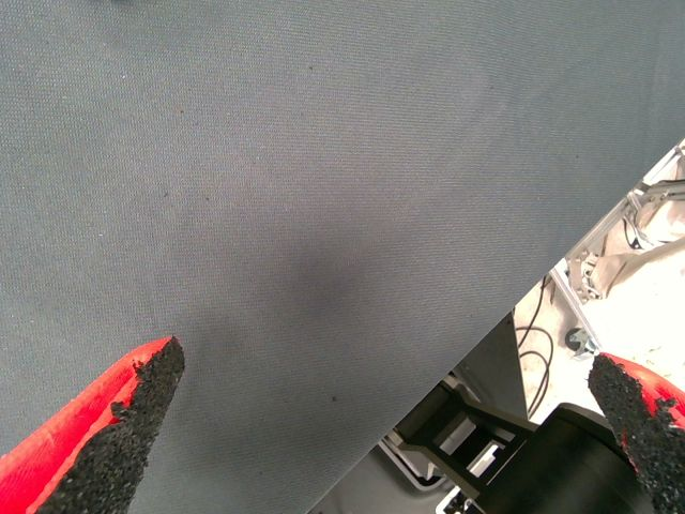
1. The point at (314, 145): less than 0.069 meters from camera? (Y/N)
N
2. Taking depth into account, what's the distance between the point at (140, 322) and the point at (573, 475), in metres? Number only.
0.405
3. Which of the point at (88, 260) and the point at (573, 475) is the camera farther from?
point at (573, 475)
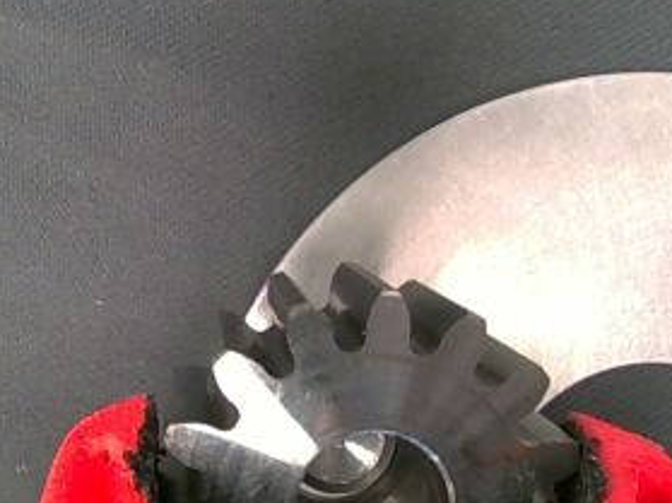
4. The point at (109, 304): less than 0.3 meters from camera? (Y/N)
Y
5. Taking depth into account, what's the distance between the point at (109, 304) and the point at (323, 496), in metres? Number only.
0.059
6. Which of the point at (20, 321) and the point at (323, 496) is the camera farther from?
point at (20, 321)
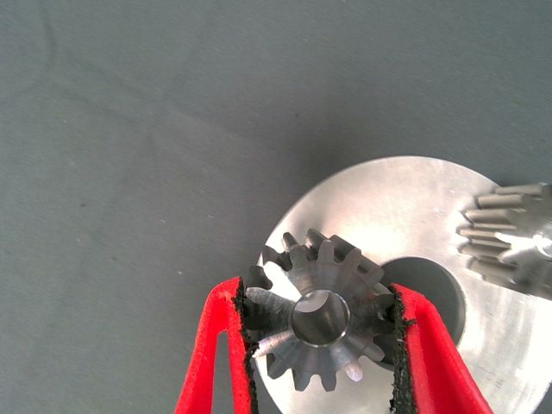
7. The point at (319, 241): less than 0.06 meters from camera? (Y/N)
N
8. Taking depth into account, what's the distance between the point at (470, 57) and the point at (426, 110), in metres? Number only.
0.032
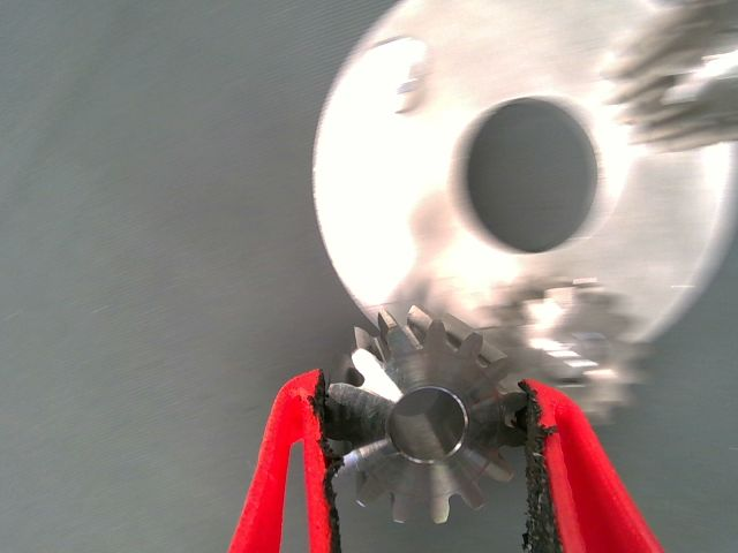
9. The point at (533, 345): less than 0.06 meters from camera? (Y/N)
N
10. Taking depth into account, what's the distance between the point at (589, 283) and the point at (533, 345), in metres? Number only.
0.028
